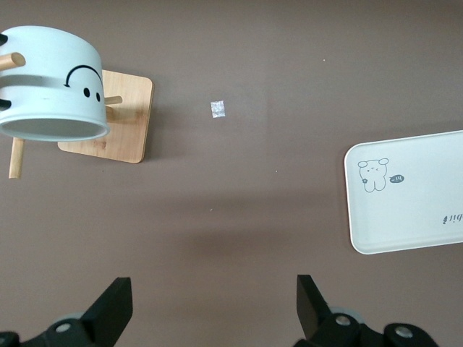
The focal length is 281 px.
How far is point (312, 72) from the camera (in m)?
0.521
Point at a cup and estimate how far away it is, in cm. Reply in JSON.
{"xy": [50, 87], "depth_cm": 24.0}
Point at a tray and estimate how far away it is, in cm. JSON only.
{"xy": [409, 192], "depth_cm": 54.4}
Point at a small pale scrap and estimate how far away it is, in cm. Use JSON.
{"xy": [217, 108], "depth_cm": 52.7}
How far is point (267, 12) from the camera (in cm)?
50.9
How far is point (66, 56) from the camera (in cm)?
25.0
